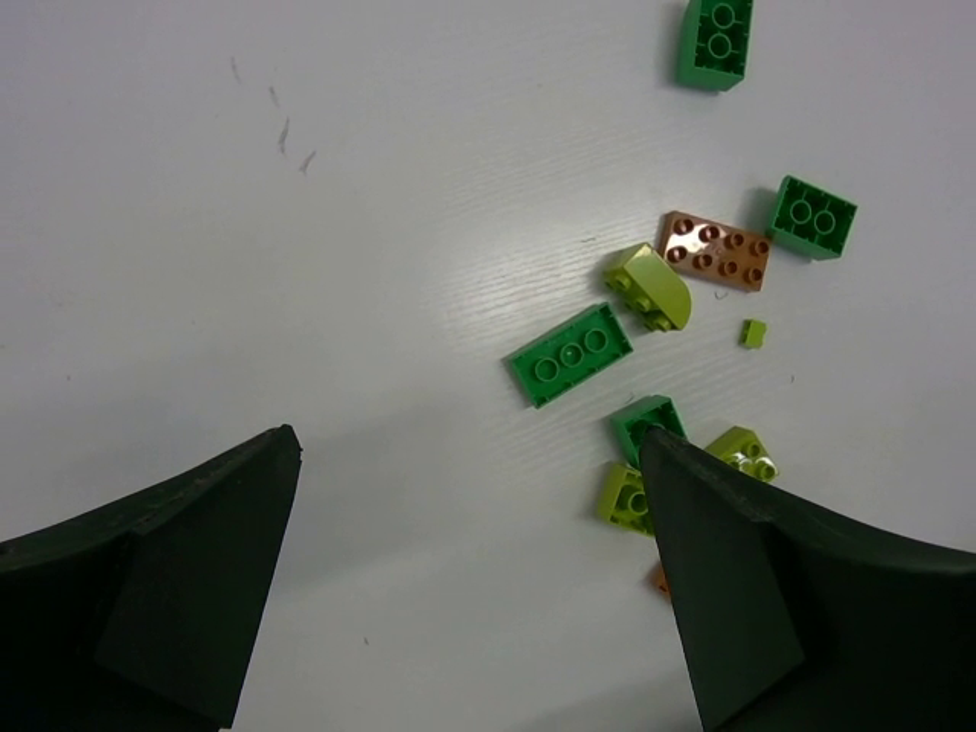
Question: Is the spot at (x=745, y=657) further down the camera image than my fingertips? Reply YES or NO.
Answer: YES

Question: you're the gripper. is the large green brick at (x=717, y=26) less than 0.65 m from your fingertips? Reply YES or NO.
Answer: YES

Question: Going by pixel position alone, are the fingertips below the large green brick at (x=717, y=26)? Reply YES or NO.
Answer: YES

